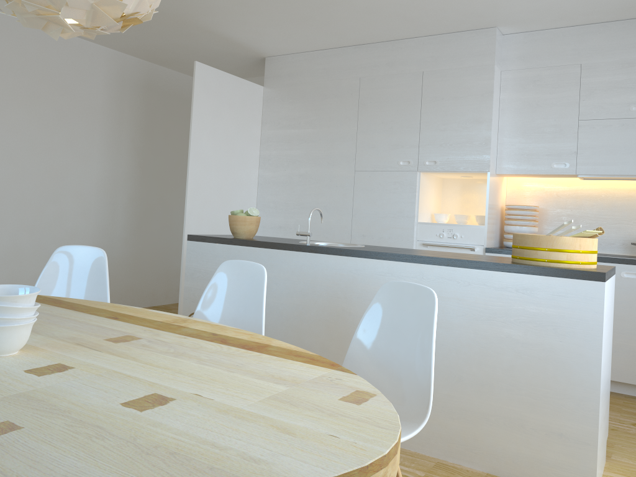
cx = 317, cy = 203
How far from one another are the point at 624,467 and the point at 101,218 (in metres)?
4.84

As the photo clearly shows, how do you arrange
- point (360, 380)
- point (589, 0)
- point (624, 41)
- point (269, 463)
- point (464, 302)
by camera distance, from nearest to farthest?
point (269, 463) → point (360, 380) → point (464, 302) → point (589, 0) → point (624, 41)

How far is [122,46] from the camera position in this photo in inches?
217

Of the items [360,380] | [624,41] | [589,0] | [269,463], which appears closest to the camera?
[269,463]

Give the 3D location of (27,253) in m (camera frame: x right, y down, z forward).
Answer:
(-2.62, 0.44, 4.94)

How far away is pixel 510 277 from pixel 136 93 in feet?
15.4

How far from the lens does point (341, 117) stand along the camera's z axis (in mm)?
5075

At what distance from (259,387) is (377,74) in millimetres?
4059

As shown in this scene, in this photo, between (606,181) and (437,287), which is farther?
(606,181)

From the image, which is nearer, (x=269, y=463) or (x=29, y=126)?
(x=269, y=463)

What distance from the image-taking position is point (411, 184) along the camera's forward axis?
468 cm

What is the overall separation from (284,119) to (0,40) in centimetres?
255

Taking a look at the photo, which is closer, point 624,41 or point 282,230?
point 624,41

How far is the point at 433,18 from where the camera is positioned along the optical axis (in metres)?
4.27

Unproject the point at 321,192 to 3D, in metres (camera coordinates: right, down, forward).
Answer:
(0.03, -0.10, 5.14)

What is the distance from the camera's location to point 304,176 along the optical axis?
17.2 feet

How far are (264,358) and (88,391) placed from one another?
0.47 metres

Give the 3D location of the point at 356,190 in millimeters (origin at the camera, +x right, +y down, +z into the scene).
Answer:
(344, -121, 4952)

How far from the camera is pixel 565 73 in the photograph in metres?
4.26

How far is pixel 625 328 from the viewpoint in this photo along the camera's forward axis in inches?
149

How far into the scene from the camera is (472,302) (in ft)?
8.39

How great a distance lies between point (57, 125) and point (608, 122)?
186 inches

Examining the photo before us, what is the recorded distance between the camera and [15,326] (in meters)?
1.31
